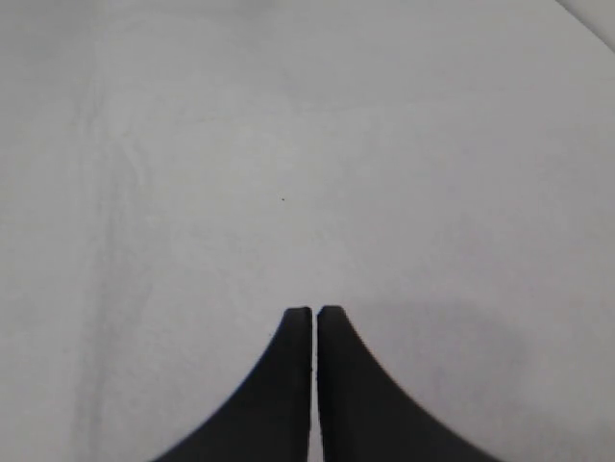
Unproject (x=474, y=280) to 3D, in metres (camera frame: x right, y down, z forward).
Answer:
(0.082, 0.035, 0.245)

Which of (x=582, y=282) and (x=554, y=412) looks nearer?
(x=554, y=412)

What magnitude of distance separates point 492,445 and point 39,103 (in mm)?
323

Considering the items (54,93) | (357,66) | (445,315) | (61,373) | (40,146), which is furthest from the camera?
(357,66)

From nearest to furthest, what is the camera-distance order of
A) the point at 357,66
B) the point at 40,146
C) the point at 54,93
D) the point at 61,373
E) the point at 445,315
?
the point at 61,373
the point at 445,315
the point at 40,146
the point at 54,93
the point at 357,66

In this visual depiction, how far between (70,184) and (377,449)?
0.254 m

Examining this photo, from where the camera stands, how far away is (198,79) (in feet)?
1.116

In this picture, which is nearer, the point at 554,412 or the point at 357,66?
the point at 554,412

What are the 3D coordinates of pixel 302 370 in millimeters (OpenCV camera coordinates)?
(-2, 30, 91)

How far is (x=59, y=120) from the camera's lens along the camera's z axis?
30.2 cm

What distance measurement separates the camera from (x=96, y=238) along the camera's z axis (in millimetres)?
247

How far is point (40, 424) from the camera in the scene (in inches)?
7.40

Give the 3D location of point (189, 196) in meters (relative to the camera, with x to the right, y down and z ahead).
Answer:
(-0.070, -0.008, 0.269)

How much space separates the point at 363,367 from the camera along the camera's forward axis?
0.300 ft

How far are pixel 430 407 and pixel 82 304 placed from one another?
0.163m

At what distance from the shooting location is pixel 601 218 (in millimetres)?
279

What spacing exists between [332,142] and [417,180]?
0.059 m

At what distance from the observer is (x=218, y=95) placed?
1.081 feet

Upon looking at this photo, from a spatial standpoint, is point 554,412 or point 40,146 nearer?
point 554,412

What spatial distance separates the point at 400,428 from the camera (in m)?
0.072

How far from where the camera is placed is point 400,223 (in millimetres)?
266

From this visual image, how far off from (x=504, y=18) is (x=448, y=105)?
0.146 meters

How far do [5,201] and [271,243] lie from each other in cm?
14.6
